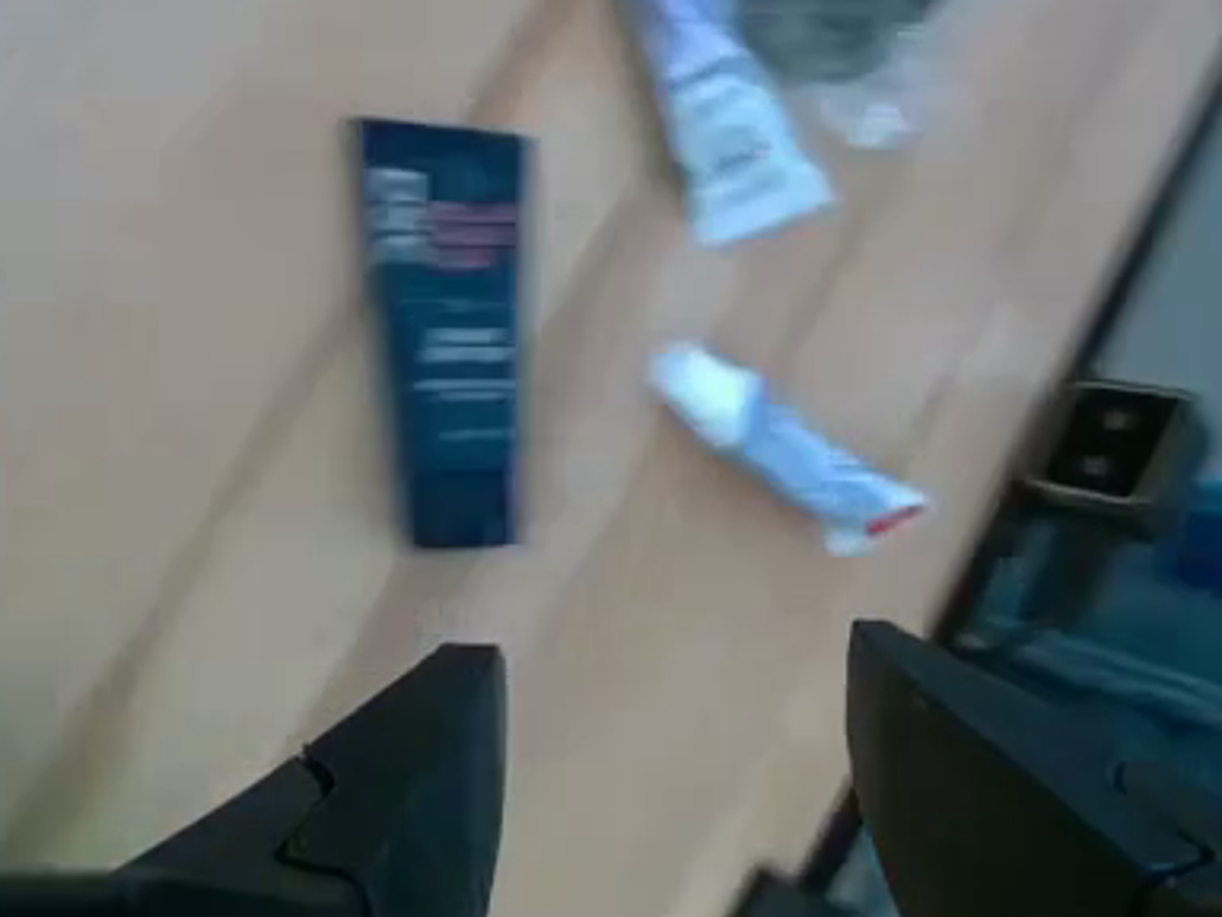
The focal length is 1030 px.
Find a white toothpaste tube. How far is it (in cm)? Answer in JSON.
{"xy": [752, 431], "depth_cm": 28.3}
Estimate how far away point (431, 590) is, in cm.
26.8
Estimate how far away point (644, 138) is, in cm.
27.9
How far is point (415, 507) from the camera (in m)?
0.237
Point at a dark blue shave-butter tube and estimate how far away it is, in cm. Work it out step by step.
Position in the image: (443, 176)
Endpoints: (440, 128), (440, 546)
Size in pixels = 546 − 128 = 418 px
Actual size ≈ 10.0 cm
Depth = focal length × actual size ÷ size in pixels = 1030 × 10.0 ÷ 418 = 24.6 cm
